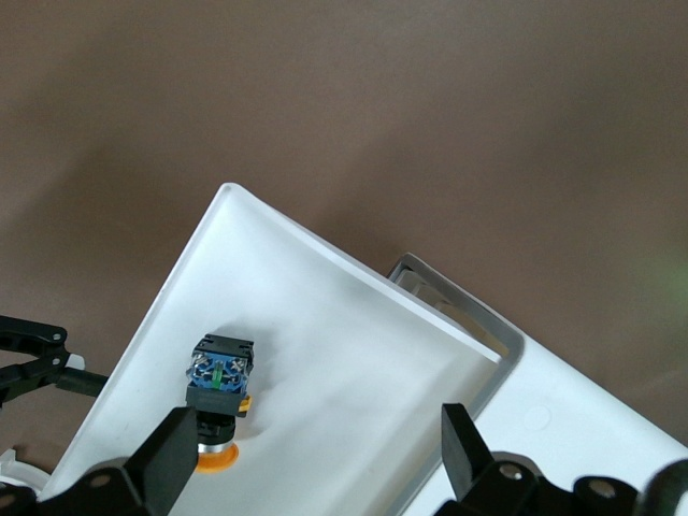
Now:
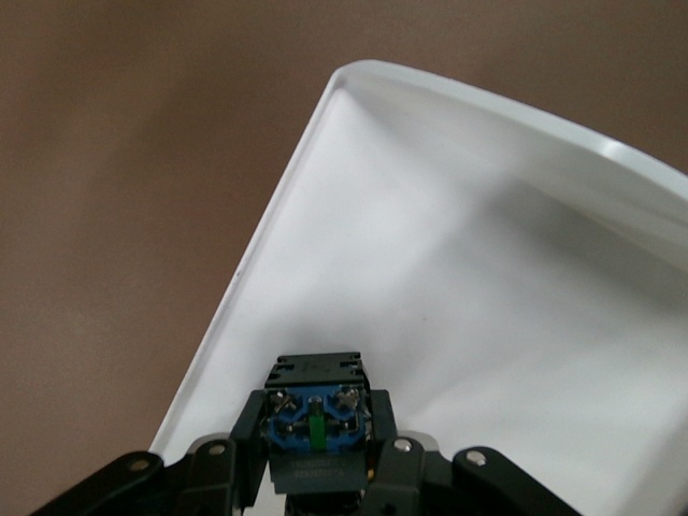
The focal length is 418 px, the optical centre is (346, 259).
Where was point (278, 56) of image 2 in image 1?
[227, 110]
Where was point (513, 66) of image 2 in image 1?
[406, 134]
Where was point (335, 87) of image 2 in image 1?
[225, 190]
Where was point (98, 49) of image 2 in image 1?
[85, 91]
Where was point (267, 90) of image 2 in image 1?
[216, 135]
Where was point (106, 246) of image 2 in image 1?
[81, 242]
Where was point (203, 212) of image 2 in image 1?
[160, 222]
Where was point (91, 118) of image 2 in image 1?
[76, 143]
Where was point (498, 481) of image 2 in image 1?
on the gripper
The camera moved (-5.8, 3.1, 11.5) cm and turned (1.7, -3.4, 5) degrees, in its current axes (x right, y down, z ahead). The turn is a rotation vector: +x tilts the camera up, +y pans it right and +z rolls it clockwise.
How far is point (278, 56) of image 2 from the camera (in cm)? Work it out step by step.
Match in image 1: (227, 110)
Lens distortion: small
With the camera's turn undone = (227, 110) rotated by (-1.7, 3.4, -5) degrees = (243, 136)
Shift in y = 136 - 56 = 80 px
Pixels from centre = 136 - 259 = -123 px
Depth = (focal length * move down - pixels from centre * move ahead) / shift = (418 * 3.1 - (-123) * 11.5) / 80 = (1295.8 - (-1414.5)) / 80 = 2710.3 / 80 = 33.9 cm
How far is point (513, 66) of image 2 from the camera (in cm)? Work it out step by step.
Match in image 1: (406, 134)
Lens distortion: small
With the camera's turn undone = (406, 134) rotated by (-1.7, 3.4, -5) degrees = (420, 140)
Shift in x = 420 - 513 = -93 px
Pixels from centre = 420 - 346 = 74 px
Depth = (focal length * move right - pixels from centre * move ahead) / shift = (418 * (-5.8) - 74 * 11.5) / (-93) = (-2424.4 - 851) / (-93) = -3275.4 / (-93) = 35.2 cm
